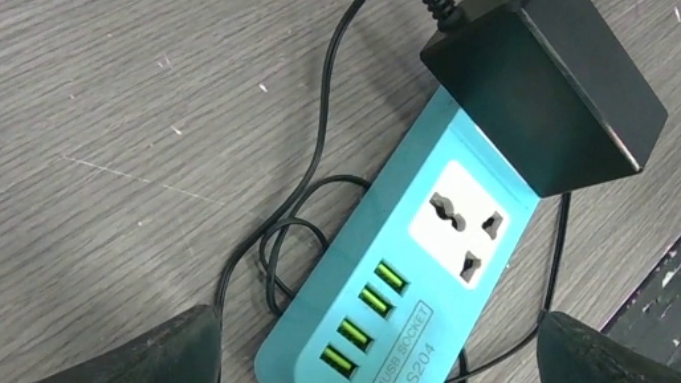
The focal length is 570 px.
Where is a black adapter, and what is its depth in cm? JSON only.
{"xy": [533, 66], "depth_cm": 17.0}
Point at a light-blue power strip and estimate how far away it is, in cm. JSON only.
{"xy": [361, 346], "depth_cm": 17.4}
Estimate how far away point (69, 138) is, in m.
0.172
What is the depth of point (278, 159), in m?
0.203
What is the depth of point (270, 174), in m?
0.202
